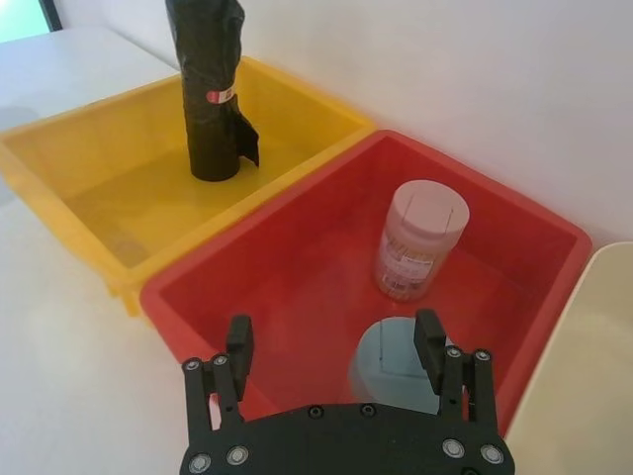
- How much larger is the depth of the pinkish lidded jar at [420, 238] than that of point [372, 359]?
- 6.9 centimeters behind.
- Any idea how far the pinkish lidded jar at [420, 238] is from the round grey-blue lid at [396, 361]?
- I'd say 9.2 centimeters.
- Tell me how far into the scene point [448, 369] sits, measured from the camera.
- Estimated at 14.4 centimeters.
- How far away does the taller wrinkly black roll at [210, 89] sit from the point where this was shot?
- About 29.4 centimeters.
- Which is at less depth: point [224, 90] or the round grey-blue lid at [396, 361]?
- Closer: the round grey-blue lid at [396, 361]
